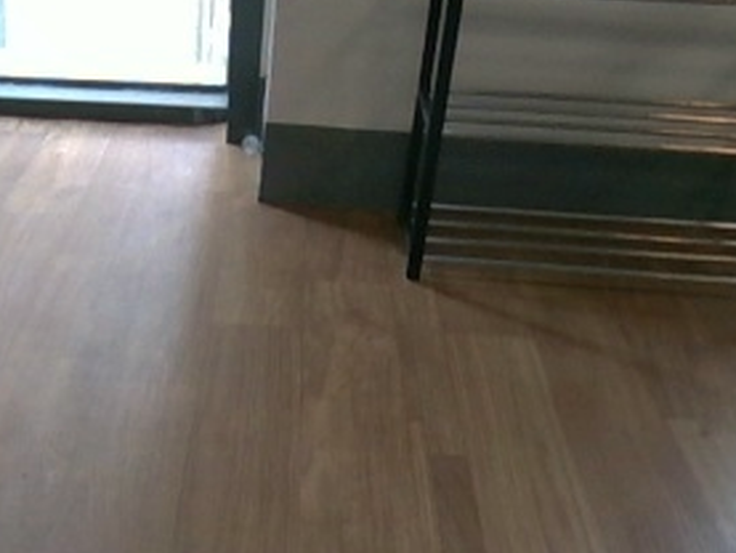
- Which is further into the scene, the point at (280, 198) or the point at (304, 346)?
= point at (280, 198)
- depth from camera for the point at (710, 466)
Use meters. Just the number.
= 0.99
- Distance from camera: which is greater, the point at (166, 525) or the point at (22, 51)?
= point at (22, 51)
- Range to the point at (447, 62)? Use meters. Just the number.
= 1.27
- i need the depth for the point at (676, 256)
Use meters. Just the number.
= 1.41
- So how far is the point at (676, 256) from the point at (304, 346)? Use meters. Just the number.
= 0.53
